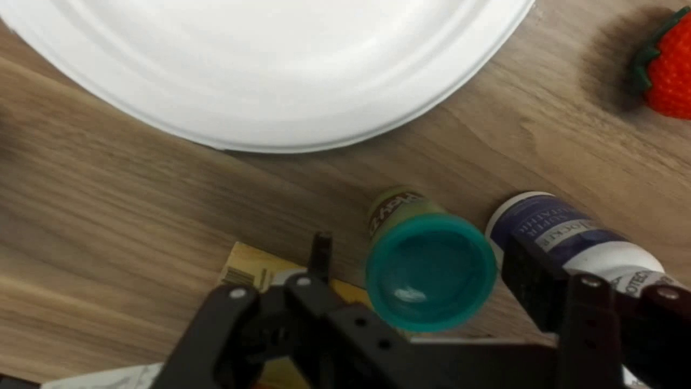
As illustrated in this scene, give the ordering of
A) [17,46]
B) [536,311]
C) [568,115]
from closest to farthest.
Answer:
[536,311] < [17,46] < [568,115]

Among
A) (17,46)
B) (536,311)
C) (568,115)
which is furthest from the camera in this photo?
(568,115)

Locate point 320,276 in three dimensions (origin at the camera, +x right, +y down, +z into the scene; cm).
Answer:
(-0.8, 2.5, 12.4)

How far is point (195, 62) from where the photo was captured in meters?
0.161

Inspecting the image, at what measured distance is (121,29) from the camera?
15.2 cm

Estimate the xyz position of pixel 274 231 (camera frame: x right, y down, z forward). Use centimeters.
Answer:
(-3.7, 1.7, 20.0)

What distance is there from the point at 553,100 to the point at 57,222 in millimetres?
242

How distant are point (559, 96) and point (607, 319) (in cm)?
12.4

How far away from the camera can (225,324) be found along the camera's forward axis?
0.098 metres

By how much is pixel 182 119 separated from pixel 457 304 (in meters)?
0.133

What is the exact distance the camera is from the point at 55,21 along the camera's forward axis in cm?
14.2

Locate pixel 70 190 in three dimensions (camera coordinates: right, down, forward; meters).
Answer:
(-0.129, -0.003, 0.185)

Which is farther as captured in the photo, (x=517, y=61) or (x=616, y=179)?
(x=616, y=179)

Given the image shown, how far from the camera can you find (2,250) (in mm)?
194

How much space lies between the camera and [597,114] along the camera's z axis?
18.9 centimetres

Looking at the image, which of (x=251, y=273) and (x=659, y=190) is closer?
(x=251, y=273)

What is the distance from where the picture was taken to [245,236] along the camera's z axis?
200mm

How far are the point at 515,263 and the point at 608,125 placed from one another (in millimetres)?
95

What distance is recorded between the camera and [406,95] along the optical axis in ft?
0.526

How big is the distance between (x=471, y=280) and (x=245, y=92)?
0.393ft

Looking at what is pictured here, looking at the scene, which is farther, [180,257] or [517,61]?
[180,257]

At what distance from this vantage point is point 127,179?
0.607 feet

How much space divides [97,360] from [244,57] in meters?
0.187
